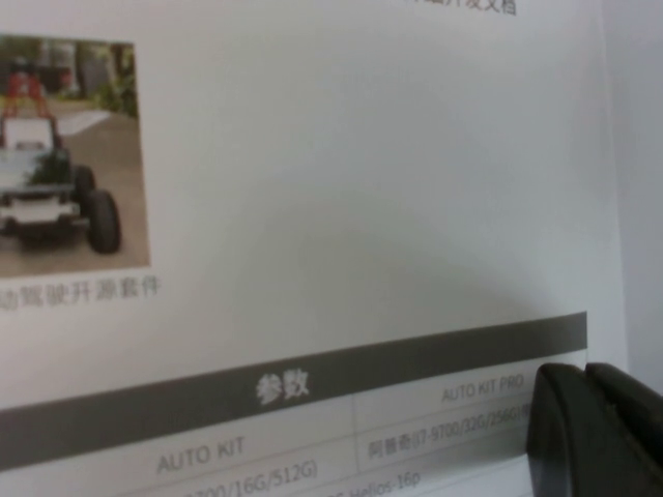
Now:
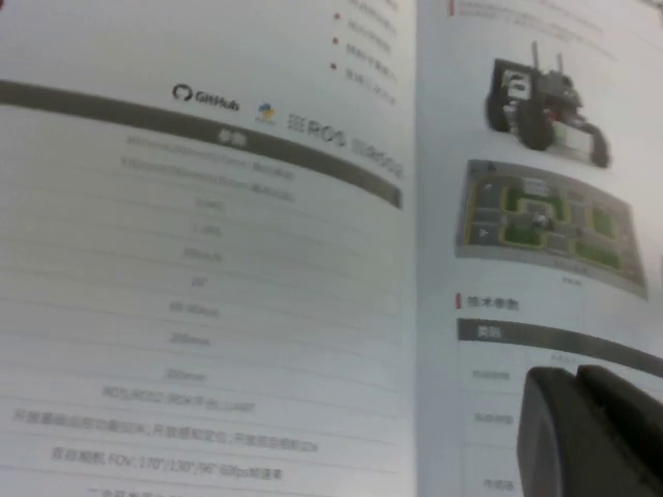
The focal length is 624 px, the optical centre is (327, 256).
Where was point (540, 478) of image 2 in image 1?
on the gripper
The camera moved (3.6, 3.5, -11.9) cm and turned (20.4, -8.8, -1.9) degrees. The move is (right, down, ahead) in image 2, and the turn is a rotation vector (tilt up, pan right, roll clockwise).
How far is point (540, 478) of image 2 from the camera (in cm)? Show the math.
In image 1: it moves with the camera, so can't triangulate
Estimated depth: about 10.1 cm
